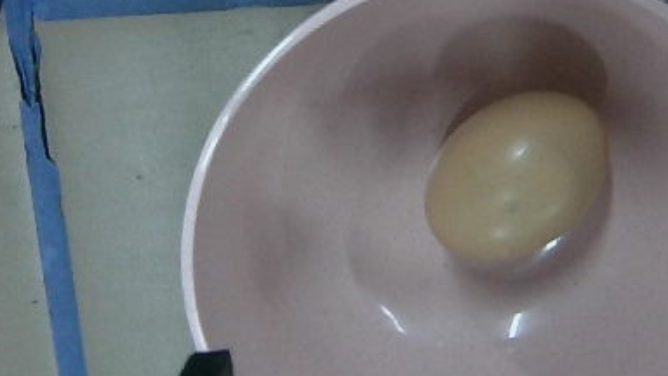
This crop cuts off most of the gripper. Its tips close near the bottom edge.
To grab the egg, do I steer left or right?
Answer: right
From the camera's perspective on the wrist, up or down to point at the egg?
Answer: up
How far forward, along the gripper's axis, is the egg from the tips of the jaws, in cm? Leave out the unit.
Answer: 6.0
